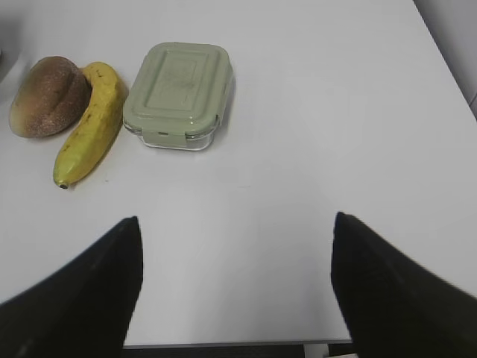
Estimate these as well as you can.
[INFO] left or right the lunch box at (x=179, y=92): Left.
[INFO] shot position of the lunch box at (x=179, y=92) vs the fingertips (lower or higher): Higher.
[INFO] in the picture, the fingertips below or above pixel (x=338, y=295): Above.
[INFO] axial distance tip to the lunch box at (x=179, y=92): 30 centimetres.
